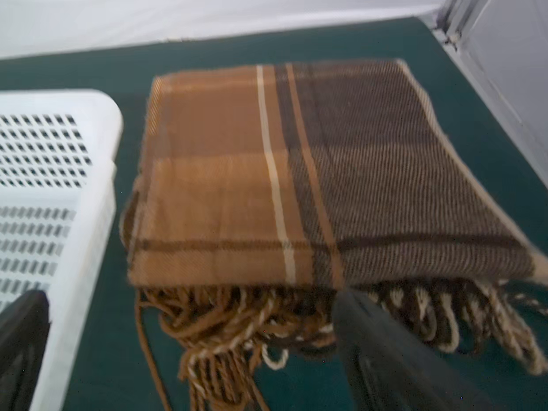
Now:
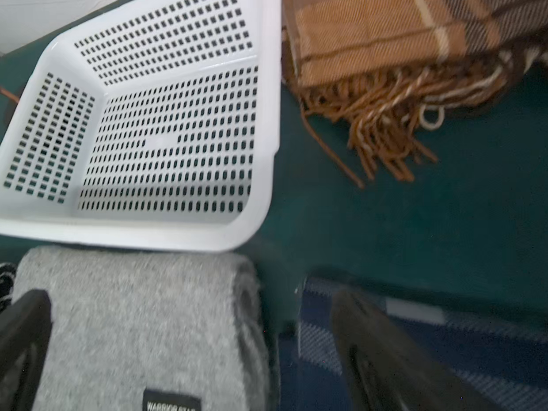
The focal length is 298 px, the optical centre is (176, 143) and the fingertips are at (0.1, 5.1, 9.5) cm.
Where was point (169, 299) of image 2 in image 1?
out of view
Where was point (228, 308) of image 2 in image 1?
out of view
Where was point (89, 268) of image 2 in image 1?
out of view
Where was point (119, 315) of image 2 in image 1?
out of view
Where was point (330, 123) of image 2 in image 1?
[165, 334]
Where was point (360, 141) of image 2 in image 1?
[192, 377]
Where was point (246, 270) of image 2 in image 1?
out of view
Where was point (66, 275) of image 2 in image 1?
out of view
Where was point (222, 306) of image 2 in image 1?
out of view
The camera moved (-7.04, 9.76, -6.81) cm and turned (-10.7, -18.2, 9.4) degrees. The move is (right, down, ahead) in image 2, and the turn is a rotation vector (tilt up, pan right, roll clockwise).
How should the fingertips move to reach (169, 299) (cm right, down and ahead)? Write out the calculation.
Same point in image 1: out of view, so can't triangulate
Depth ≈ 24.6 cm
Right of the camera ≈ -0.7 cm
Down from the camera ≈ 12.0 cm
Offset = (right, down, depth) - fingertips = (-0.7, 12.0, 24.6) - (0.1, 5.1, 9.5) = (-0.8, 6.9, 15.1) cm
Would the fingertips close on that exact spot? no
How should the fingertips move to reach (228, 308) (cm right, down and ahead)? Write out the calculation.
Same point in image 1: out of view, so can't triangulate
Depth ≈ 22.0 cm
Right of the camera ≈ 3.8 cm
Down from the camera ≈ 11.4 cm
Offset = (right, down, depth) - fingertips = (3.8, 11.4, 22.0) - (0.1, 5.1, 9.5) = (3.7, 6.3, 12.5) cm
Would the fingertips close on that exact spot? no
